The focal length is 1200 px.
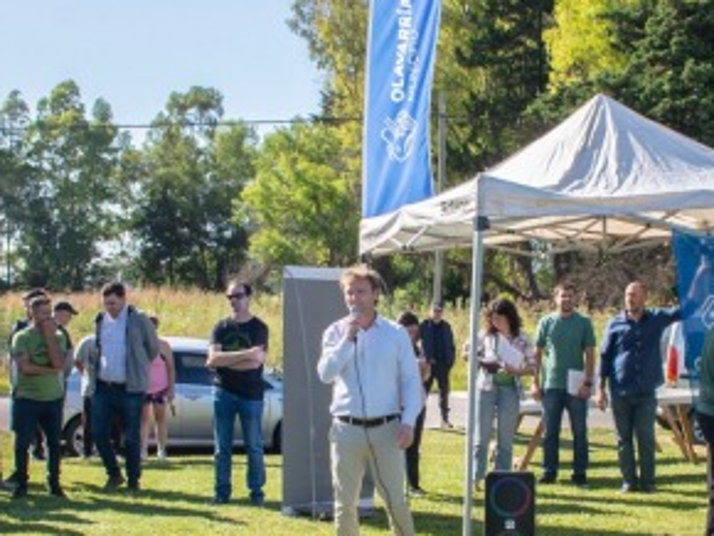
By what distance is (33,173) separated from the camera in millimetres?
73061

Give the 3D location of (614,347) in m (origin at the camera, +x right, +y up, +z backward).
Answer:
(2.46, -0.76, -11.37)

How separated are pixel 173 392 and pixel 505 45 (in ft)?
87.6

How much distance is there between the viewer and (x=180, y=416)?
15.1 m

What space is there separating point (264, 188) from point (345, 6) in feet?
27.9

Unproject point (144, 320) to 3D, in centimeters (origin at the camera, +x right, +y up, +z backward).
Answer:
(-202, -51, -1161)

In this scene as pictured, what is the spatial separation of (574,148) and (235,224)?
5845cm

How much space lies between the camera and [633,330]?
11178mm

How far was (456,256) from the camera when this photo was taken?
126 feet

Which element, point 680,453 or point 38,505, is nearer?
point 38,505

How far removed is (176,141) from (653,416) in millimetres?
65484

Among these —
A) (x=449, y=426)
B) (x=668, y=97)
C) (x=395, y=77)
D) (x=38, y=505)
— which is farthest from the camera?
(x=668, y=97)

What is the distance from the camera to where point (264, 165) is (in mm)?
52699

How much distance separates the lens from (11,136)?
73017 mm

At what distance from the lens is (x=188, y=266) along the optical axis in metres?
66.2

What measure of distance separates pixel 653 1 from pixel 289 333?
2382cm

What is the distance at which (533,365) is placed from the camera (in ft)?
37.8

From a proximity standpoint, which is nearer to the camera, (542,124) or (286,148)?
(542,124)

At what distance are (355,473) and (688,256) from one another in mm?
3935

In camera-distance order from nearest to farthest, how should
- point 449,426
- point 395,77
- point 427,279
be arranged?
point 395,77, point 449,426, point 427,279

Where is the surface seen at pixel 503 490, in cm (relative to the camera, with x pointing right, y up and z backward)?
(94, -142, -759)

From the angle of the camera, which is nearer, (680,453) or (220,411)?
(220,411)

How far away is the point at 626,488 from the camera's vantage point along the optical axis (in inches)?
443
